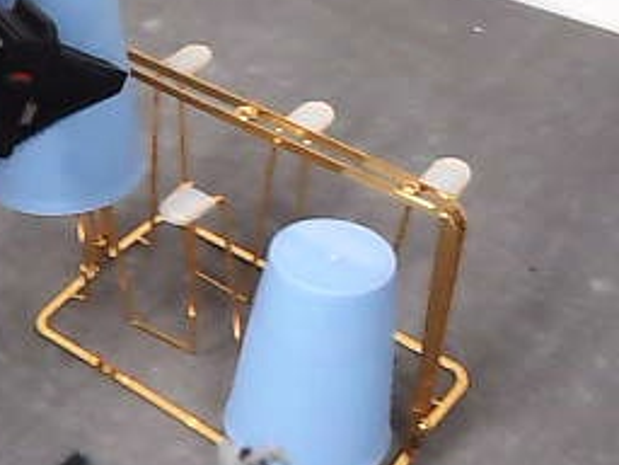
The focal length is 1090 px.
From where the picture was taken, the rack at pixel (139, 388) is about 59.8 cm away.
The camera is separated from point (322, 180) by 73.7 cm.
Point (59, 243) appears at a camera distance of 67.9 cm.
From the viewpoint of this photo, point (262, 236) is 68.9 cm away.
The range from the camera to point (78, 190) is 49.2 cm.
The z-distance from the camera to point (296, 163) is 74.8 cm.
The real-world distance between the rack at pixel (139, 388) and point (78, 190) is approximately 15.1 cm.
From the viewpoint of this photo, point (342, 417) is 49.0 cm away.
